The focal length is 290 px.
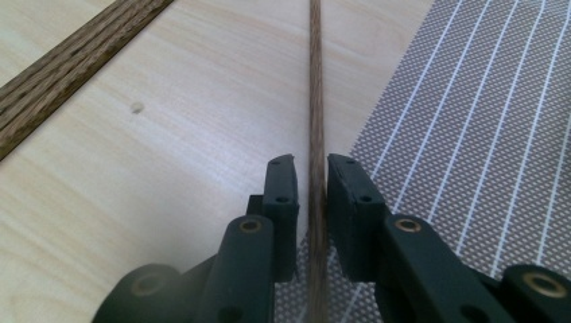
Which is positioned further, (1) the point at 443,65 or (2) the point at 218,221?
(1) the point at 443,65

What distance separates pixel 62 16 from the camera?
15.6 centimetres

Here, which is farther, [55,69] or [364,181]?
[55,69]

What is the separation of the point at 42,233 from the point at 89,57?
82mm

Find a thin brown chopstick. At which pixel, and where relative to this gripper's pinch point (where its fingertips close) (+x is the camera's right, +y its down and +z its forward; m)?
[313, 81], offset (0.004, -0.046, 0.024)

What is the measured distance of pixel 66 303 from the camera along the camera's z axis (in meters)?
0.099

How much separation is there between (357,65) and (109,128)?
117 millimetres

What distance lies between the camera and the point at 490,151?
12.1 centimetres

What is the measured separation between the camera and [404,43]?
5.77 inches

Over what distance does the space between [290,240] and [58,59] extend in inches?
5.61

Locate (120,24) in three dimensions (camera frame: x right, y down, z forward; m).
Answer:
(-0.083, -0.070, 0.147)

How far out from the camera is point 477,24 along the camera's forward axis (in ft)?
0.494

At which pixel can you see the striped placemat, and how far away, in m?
(473, 135), 0.124 m

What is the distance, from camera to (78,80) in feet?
0.439

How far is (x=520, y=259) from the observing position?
10.3 centimetres

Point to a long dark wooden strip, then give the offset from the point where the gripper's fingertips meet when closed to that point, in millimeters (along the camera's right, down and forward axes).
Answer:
[73, 61], offset (-109, -56, 25)

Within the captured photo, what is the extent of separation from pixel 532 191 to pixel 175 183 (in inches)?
5.55

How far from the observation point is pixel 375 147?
12.2 cm

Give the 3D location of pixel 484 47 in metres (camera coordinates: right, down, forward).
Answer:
(0.099, -0.057, 0.144)

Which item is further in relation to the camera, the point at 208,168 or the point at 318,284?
the point at 208,168
